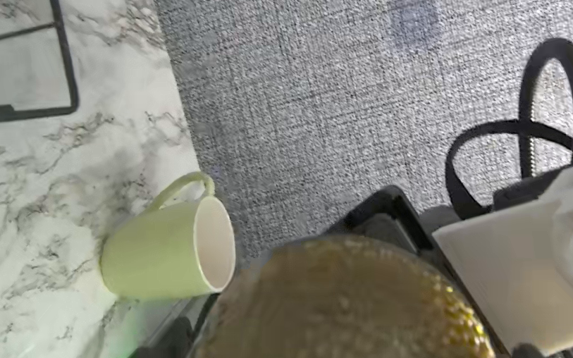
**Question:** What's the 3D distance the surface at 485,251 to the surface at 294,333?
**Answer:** ~10.1 cm

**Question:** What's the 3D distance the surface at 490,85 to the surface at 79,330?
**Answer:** ~54.9 cm

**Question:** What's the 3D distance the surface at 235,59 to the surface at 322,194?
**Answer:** ~23.3 cm

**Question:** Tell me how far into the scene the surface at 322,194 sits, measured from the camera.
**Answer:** ~73.2 cm

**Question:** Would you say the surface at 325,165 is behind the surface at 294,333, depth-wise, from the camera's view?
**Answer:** yes

